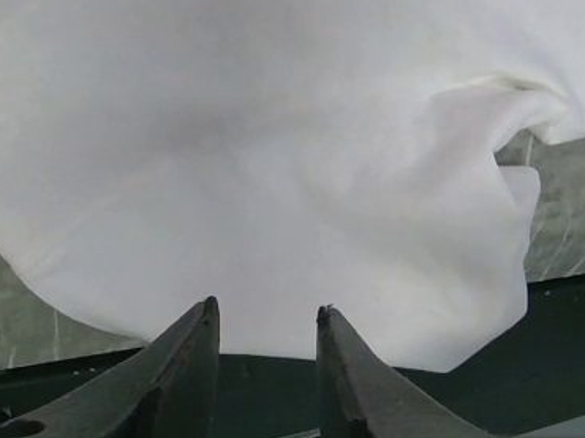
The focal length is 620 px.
Question: Locate a white cloth and estimate the distance from the camera (cm). Not visible? Then just say "can't see it".
Answer: (263,98), 24.0 centimeters

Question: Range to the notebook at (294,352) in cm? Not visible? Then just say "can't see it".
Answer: can't see it

Question: Given the point at (569,51) and the point at (294,16), return the one farther from the camera.
Answer: the point at (569,51)

Question: the depth at the point at (516,364) in cm?
Answer: 37.5 centimeters

